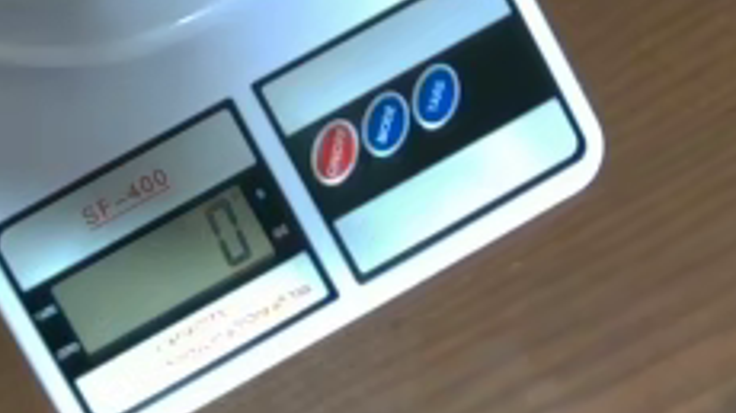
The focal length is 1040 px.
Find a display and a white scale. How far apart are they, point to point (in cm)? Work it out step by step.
Display: pixel (209, 244), depth ≈ 25.1 cm
White scale: pixel (244, 132), depth ≈ 25.1 cm
Gap across the image ≈ 2.8 cm
Depth gap = 25.1 - 25.1 = 0.0 cm
Straight-line distance = sqrt(gap across the image^2 + depth gap^2) = sqrt(2.8^2 + 0.0^2) = 2.8 cm
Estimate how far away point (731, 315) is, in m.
0.271
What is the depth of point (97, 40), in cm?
23.7
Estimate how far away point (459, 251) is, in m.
0.256
